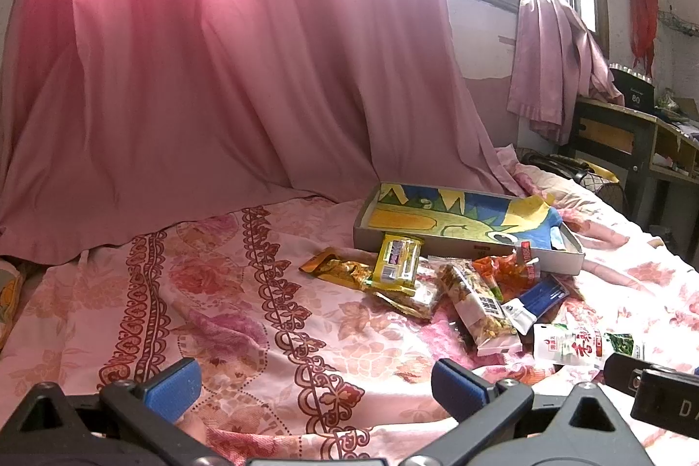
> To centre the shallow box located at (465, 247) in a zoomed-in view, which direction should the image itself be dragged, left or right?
Left
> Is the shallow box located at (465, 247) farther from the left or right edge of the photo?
Left
